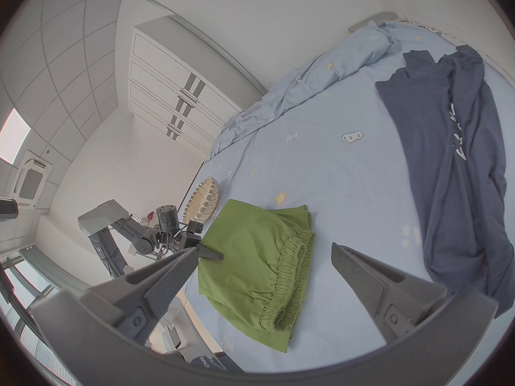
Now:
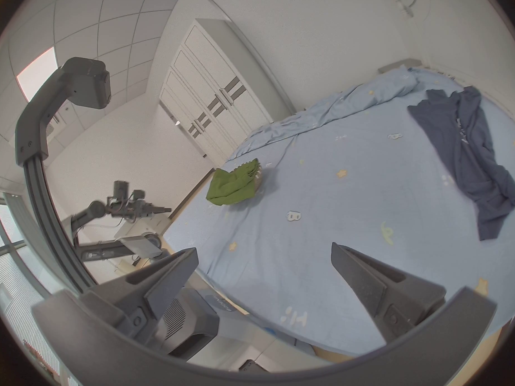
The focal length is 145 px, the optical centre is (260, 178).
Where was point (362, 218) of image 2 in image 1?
hidden
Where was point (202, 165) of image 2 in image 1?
[192, 163]
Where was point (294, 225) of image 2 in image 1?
hidden
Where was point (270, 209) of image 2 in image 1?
hidden
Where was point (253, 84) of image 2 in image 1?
[212, 76]
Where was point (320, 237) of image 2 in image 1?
hidden
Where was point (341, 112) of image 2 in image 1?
[297, 98]
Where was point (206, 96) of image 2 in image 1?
[170, 99]
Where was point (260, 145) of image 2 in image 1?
[226, 144]
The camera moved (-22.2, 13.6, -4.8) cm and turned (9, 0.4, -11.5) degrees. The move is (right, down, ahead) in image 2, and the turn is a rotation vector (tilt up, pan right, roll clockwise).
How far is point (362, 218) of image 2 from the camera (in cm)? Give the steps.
In image 1: hidden, so can't triangulate
Estimated depth ≈ 27.2 cm
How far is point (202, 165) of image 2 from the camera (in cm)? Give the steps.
In image 1: (192, 163)
Lens distortion: small
Without the rotation = (192, 163) rotated by (-9, -0.4, 11.5) degrees = (194, 172)
Parallax in x = 194 - 202 = -8 px, too small to triangulate
Estimated depth ≈ 362.6 cm
